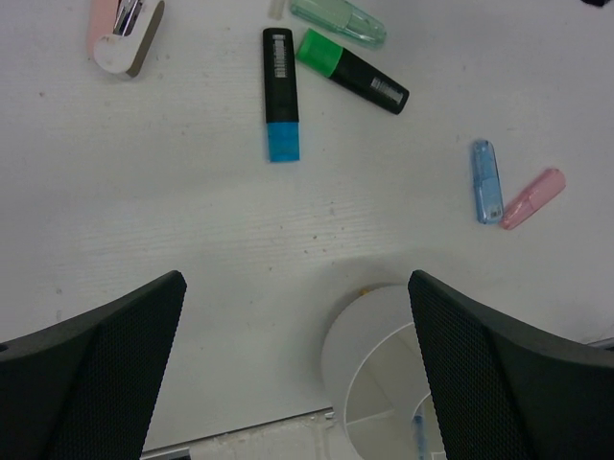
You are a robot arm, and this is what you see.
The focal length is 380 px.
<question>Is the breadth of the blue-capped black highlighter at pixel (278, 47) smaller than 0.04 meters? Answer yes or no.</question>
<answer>Yes</answer>
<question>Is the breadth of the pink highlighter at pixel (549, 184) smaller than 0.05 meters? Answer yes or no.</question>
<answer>Yes</answer>
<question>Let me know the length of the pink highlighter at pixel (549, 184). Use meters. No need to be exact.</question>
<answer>0.09 meters.</answer>
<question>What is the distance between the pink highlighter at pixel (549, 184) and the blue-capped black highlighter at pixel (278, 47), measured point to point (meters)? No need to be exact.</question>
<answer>Best guess: 0.31 meters.</answer>
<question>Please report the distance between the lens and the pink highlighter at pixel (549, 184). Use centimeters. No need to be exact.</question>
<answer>About 39 centimeters.</answer>
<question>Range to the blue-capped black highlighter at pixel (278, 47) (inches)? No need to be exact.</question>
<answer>Depth: 12 inches.</answer>
